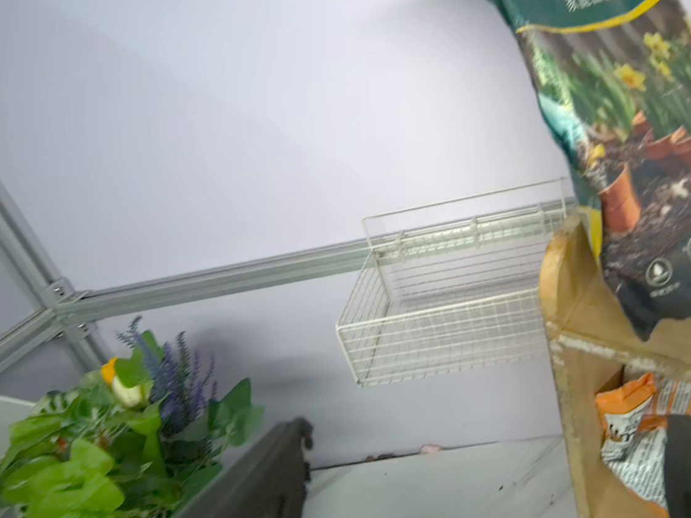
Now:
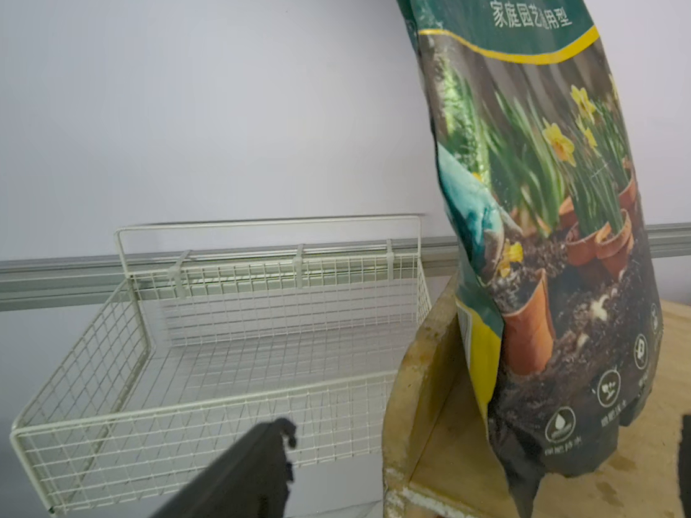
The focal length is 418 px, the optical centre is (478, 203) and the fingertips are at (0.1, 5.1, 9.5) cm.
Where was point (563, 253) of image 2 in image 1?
[641, 151]
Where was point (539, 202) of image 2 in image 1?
[614, 118]
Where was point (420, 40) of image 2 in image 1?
[518, 35]
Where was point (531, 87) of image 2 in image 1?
[603, 44]
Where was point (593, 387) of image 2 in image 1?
[683, 245]
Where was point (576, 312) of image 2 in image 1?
[658, 191]
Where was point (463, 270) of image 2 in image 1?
[572, 176]
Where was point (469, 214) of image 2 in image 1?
[563, 132]
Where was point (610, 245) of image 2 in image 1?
[686, 144]
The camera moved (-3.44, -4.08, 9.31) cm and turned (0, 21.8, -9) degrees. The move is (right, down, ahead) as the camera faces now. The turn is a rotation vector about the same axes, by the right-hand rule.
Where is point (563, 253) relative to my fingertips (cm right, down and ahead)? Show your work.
Match in image 1: (641, 151)
Lens distortion: small, but non-square pixels can throw off triangulation
Depth ≈ 17.7 cm
Right of the camera = (x − centre x) × depth ÷ focal length = (563 − 478) × 17.7 ÷ 418 = 3.6 cm
Down from the camera = (y − centre y) × depth ÷ focal length = (253 − 203) × 17.7 ÷ 418 = 2.1 cm
From the fingertips = (right, down, depth) − fingertips = (3.6, 2.1, 17.7) − (0.1, 5.1, 9.5) = (3.5, -3.0, 8.2) cm
Is that point where the fingertips would close? no
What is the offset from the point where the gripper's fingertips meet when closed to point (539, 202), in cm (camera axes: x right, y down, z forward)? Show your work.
Match in image 1: (614, 118)
Lens distortion: small
With the camera's turn undone = (614, 118) rotated by (0, -21.8, 9) degrees = (462, 131)
Disparity in x = 462 − 539 = -77 px
Pixels from centre = 462 − 478 = -16 px
Depth = (focal length × move right − pixels from centre × move ahead) ÷ disparity = (418 × (-3.44) − (-16) × 9.31) ÷ (-77) = (-1437.92 − (-148.96)) ÷ (-77) = -1288.96 ÷ (-77) = 16.7 cm
Right of the camera = (x − centre x) × depth ÷ focal length = (539 − 478) × 16.7 ÷ 418 = 2.4 cm
Down from the camera = (y − centre y) × depth ÷ focal length = (202 − 203) × 16.7 ÷ 418 = 0.0 cm
From the fingertips = (right, down, depth) − fingertips = (2.4, 0.0, 16.7) − (0.1, 5.1, 9.5) = (2.3, -5.1, 7.2) cm
Is that point where the fingertips would close? no
